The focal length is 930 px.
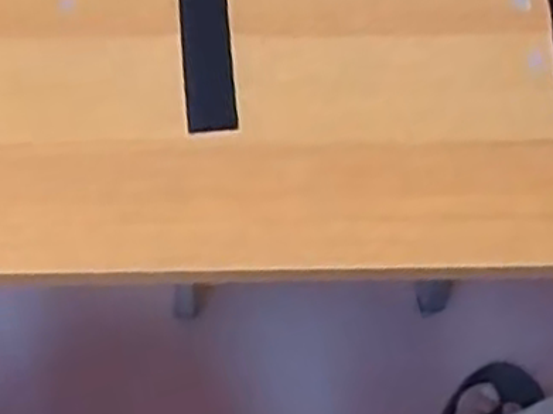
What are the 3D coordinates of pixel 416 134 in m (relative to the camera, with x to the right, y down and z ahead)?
(0.053, -0.027, 0.362)

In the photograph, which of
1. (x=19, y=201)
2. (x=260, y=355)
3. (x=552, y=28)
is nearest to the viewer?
(x=19, y=201)

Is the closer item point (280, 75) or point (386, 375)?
point (280, 75)

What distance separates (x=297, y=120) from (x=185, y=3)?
0.222ft

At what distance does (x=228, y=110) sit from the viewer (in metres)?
0.359

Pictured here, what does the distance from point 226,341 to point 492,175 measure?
0.501m

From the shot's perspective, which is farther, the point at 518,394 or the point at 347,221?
the point at 518,394

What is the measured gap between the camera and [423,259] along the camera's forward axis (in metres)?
0.345

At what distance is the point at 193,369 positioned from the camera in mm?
832

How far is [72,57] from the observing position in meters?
0.364

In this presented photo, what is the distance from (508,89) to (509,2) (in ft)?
0.133

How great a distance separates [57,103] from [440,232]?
15.3cm

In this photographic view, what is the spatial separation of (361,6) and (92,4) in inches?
4.24

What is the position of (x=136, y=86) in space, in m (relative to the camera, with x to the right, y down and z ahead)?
(-0.055, -0.047, 0.362)

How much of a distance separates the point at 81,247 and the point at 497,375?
59.0cm

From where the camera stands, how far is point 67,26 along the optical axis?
1.213 feet

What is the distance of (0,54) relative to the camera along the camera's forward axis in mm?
362

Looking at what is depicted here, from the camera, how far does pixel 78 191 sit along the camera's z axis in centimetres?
34.5

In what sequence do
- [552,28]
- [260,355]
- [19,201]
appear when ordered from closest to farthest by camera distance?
[19,201], [552,28], [260,355]

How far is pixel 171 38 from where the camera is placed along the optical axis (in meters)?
0.369

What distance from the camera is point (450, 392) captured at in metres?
0.848

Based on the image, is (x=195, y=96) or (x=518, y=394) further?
(x=518, y=394)

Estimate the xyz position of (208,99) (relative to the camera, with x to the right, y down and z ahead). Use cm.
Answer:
(-2.6, -4.1, 36.1)
